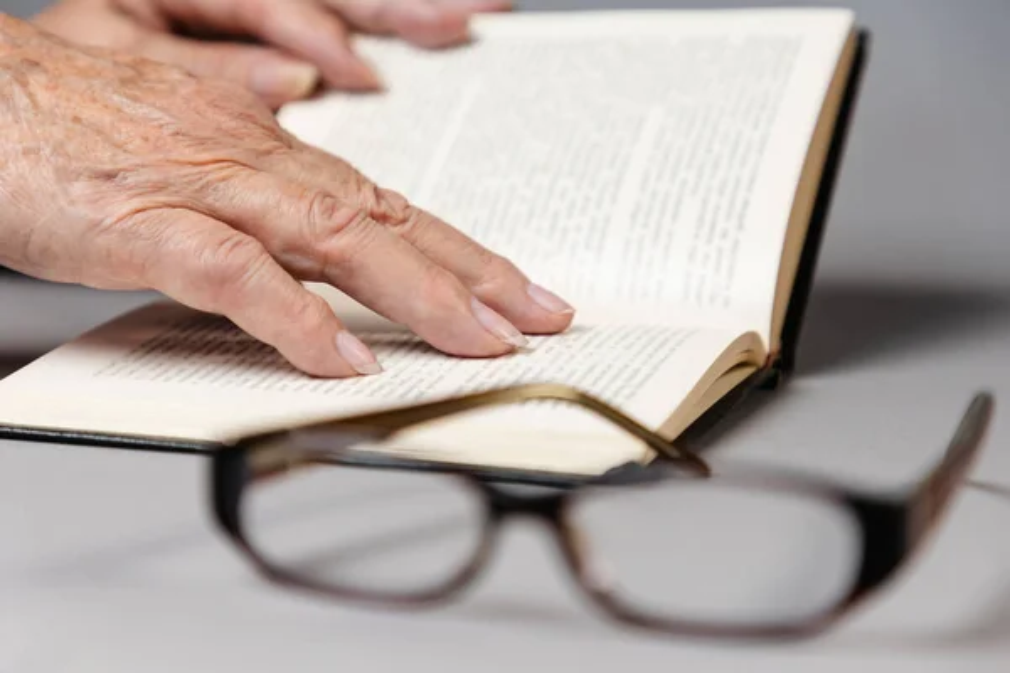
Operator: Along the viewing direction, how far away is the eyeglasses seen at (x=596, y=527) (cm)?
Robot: 48.4 cm, roughly.
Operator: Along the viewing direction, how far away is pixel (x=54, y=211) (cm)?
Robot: 63.9 cm, roughly.
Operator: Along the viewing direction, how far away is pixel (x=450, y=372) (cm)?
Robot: 61.9 cm, roughly.
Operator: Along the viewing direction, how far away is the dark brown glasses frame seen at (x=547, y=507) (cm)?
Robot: 48.3 cm, roughly.
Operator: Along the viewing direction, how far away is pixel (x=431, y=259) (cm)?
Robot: 66.1 cm, roughly.
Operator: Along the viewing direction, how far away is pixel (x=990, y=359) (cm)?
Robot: 71.4 cm, roughly.
